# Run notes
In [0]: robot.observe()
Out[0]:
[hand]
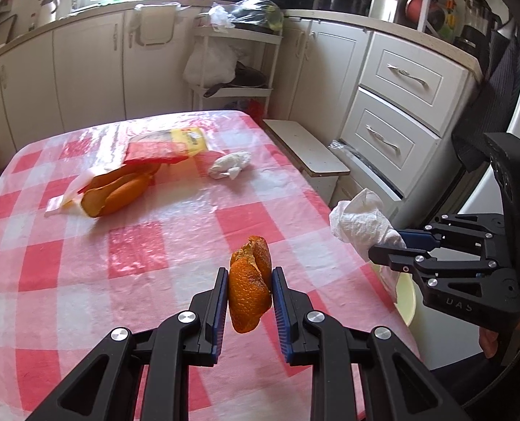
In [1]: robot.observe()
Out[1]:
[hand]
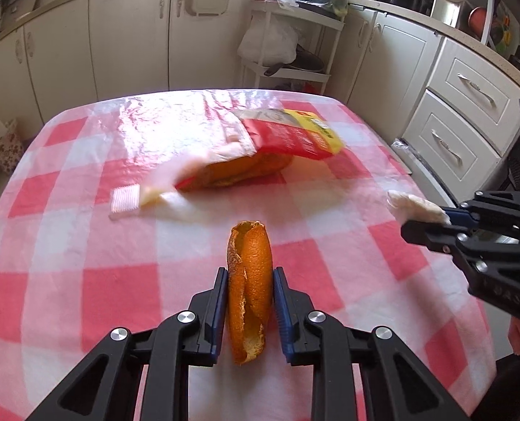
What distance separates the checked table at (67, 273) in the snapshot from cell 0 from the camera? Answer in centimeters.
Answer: 13.6 centimetres.
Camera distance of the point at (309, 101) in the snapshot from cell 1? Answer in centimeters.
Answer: 32.2 centimetres.
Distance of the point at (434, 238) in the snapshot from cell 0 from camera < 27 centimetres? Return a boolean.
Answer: True
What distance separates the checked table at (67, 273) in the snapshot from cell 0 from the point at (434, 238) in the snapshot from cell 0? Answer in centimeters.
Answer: 31.7 centimetres.
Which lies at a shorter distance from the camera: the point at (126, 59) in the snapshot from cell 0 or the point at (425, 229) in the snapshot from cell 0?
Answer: The point at (425, 229) in the snapshot from cell 0.
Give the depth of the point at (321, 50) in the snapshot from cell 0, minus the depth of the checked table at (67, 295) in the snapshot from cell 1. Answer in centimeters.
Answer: 59.3 centimetres.
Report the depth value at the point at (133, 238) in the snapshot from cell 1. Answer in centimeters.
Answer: 13.2 centimetres.
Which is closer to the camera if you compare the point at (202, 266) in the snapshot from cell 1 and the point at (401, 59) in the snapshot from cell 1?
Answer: The point at (202, 266) in the snapshot from cell 1.
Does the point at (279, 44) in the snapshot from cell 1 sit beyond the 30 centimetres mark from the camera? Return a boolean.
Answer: True
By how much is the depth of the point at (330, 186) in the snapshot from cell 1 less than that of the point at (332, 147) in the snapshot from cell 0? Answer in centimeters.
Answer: 53.1 centimetres.
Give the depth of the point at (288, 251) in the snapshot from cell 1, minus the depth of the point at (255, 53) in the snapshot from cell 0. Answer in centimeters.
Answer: -83.0 centimetres.
